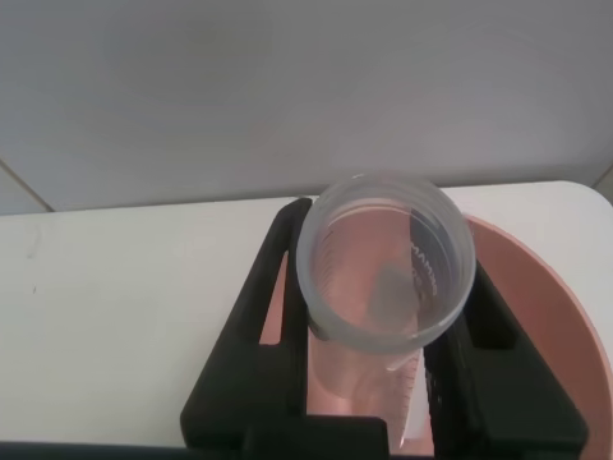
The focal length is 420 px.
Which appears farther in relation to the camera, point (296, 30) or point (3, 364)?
point (3, 364)

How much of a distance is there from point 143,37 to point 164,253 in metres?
0.13

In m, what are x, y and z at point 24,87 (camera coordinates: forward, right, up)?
(0.200, -0.132, 0.067)

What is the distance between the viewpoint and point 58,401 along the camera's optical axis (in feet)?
0.74

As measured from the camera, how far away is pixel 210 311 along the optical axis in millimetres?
248

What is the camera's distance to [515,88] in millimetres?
223

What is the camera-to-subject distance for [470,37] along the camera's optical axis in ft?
0.63

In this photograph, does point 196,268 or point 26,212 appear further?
point 26,212

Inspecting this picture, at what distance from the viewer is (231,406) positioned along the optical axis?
0.07 metres

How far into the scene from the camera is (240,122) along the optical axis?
0.23m

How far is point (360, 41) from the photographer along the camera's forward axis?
19.1 cm

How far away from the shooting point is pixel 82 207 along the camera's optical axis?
0.940 feet

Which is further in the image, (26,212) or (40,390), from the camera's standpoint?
(26,212)

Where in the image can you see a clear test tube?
(387, 275)

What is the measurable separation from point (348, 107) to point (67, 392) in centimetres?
21.7

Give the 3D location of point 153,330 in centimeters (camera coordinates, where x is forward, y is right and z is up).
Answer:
(24.4, -8.8, -5.8)

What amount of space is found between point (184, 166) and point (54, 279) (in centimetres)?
10.7

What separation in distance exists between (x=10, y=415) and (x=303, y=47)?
241 millimetres
